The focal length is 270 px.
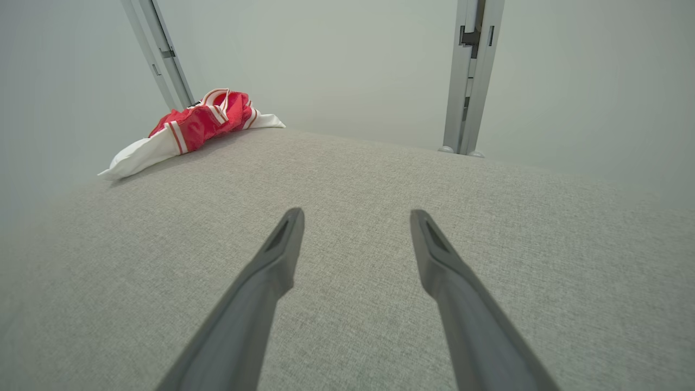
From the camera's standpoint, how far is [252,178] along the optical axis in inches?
13.85

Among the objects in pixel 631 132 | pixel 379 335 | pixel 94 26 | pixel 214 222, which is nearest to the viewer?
pixel 379 335

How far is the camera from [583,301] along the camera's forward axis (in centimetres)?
17.4

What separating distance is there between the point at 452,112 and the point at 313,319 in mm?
586

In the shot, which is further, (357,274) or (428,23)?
(428,23)

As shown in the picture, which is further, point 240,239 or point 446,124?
point 446,124

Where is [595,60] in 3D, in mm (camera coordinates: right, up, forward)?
(441, 238, 451)

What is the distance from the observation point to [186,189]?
350 millimetres

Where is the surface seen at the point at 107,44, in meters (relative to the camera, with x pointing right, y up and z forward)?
(-0.717, 0.452, 0.766)

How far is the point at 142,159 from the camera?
0.405 meters

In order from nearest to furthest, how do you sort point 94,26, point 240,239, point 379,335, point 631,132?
1. point 379,335
2. point 240,239
3. point 631,132
4. point 94,26

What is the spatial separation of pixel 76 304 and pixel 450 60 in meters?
0.692

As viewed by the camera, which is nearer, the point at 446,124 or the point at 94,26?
the point at 446,124

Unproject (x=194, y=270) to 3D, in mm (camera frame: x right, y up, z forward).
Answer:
(-135, -67, 237)

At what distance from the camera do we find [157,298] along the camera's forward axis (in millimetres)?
219

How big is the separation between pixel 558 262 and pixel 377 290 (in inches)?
5.59

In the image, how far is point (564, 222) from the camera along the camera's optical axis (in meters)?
0.237

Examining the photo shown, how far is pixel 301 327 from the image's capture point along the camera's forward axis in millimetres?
183

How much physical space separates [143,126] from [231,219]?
0.888m

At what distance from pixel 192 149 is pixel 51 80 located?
0.617 m

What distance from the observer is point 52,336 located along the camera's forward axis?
0.207 metres

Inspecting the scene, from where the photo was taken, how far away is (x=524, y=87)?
0.527m

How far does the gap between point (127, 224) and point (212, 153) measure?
0.174m
